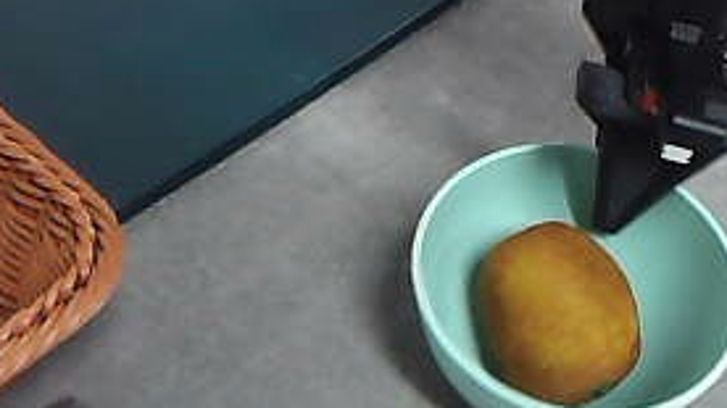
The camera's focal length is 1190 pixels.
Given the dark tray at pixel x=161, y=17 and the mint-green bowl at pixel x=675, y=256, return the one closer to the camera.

The mint-green bowl

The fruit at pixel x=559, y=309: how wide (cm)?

5.6 cm

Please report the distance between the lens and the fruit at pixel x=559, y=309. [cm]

42.5 cm

